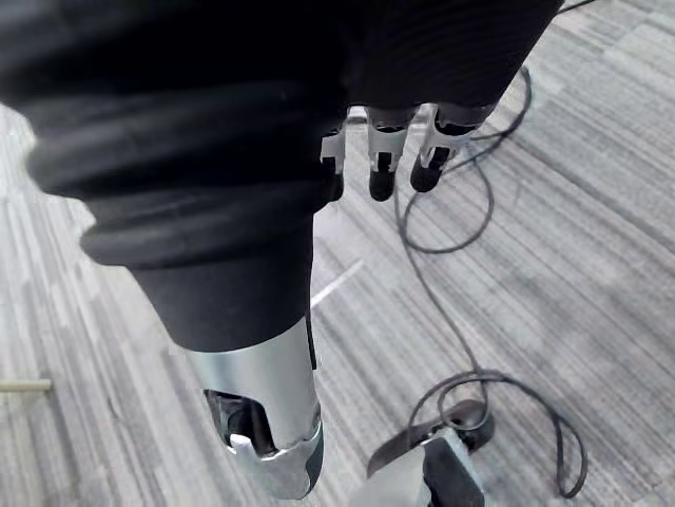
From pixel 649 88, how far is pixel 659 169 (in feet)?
0.480

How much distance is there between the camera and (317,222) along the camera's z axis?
0.632 meters

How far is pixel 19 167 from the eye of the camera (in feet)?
3.666

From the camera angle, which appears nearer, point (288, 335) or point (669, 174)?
point (288, 335)

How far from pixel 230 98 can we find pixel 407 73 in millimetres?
51

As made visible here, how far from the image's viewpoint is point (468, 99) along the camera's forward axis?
0.103 meters

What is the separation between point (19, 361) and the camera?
821mm

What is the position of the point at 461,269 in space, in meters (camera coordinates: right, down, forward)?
(0.211, 0.006, 0.510)

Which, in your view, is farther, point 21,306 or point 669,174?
point 21,306

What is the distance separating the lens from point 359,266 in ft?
1.877

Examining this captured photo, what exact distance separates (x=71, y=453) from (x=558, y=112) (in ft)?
3.771

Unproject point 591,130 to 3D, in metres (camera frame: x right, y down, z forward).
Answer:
(0.413, -0.214, 0.500)

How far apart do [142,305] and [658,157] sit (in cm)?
98.7

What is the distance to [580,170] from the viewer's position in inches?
19.26

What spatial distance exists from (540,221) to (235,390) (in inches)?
21.88

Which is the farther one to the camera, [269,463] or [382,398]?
[382,398]

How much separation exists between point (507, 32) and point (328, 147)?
0.079 metres

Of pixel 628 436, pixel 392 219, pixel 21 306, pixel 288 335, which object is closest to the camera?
pixel 288 335

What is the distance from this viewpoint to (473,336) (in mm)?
477

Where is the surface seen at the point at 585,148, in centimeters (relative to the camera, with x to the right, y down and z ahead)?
(40.0, -18.4, 49.5)

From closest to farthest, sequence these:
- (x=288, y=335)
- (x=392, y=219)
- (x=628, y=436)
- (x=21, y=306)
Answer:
1. (x=288, y=335)
2. (x=628, y=436)
3. (x=392, y=219)
4. (x=21, y=306)

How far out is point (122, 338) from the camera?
72.5 cm

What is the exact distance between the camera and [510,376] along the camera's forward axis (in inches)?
17.60
